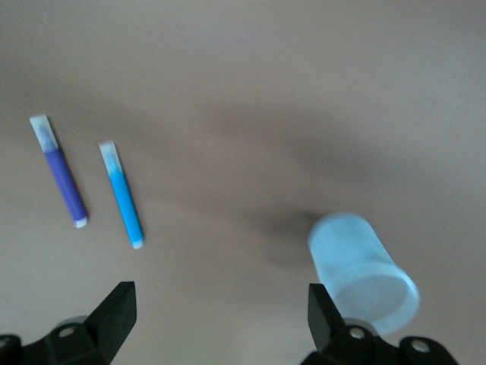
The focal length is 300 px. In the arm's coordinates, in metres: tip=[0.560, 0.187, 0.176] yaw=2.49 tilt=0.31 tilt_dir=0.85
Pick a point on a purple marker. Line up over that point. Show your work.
Purple marker: at (39, 122)
Spot straight below the gripper: (236, 169)
Offset right in the picture ≈ -0.206 m
Offset up in the picture ≈ 0.057 m
Picture right, in the arm's axes = (cos(yaw), sin(yaw)) = (cos(2.49), sin(2.49)) = (-0.795, 0.606)
Picture up, in the arm's axes = (-sin(yaw), cos(yaw)) = (-0.606, -0.795)
Move = offset right · picture right + offset up · picture up = -0.206 · (-0.795, 0.606) + 0.057 · (-0.606, -0.795) = (0.129, -0.170) m
New position = tip + move = (0.560, 0.187) + (0.129, -0.170) = (0.689, 0.017) m
Length of the move = √(0.129² + (-0.170)²) = 0.213 m
Lined up already (within 0.02 m)? 0.213 ≥ 0.02, so no
